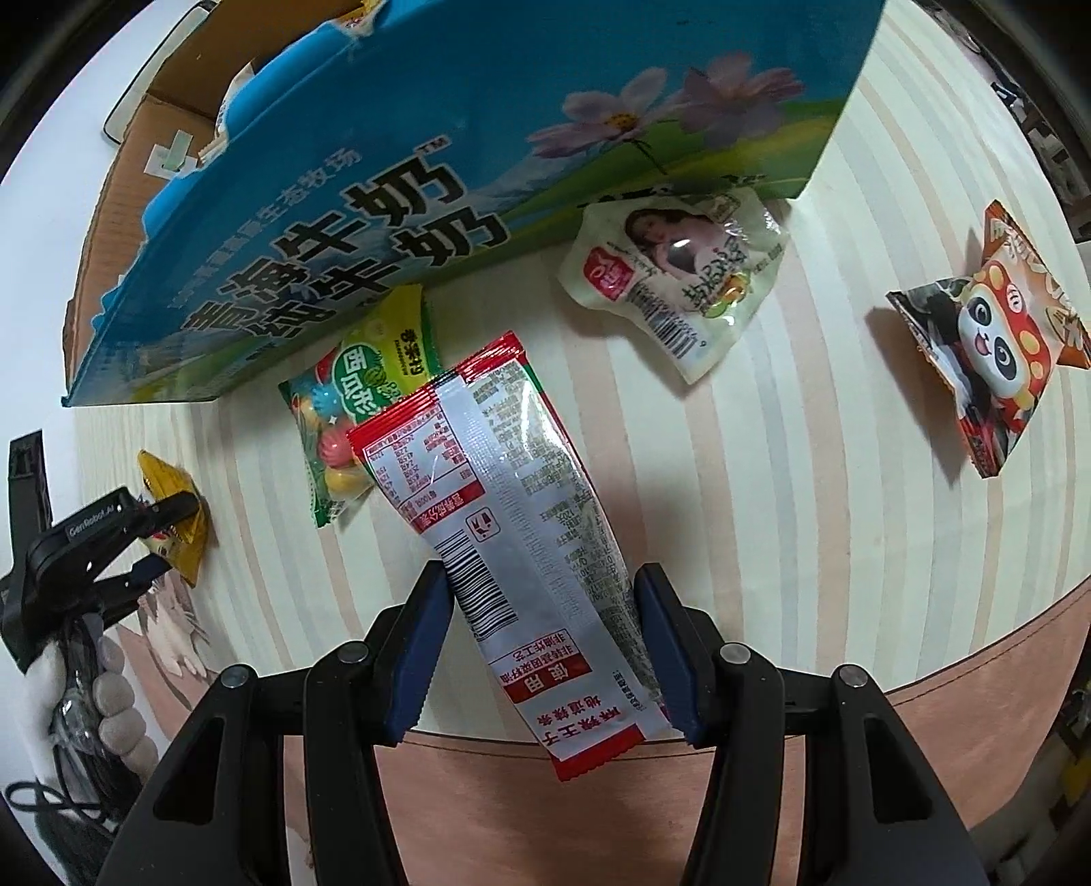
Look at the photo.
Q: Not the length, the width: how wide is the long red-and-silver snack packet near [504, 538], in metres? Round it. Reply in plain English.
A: A grasp on the long red-and-silver snack packet near [504, 538] requires a jaw opening of about 0.05 metres.
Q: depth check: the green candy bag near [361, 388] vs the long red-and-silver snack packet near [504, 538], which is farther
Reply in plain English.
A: Between the green candy bag near [361, 388] and the long red-and-silver snack packet near [504, 538], the greater distance from the camera belongs to the green candy bag.
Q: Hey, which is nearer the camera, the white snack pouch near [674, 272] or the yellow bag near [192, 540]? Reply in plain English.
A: The white snack pouch near [674, 272] and the yellow bag near [192, 540] differ in depth, and the closer of them is the white snack pouch.
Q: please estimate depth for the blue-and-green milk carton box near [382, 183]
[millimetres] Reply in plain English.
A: Looking through the camera, the blue-and-green milk carton box near [382, 183] is about 84 millimetres away.
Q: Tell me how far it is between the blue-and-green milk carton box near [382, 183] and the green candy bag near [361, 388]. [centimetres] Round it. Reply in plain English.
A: Measured point to point, the blue-and-green milk carton box near [382, 183] and the green candy bag near [361, 388] are 9 centimetres apart.
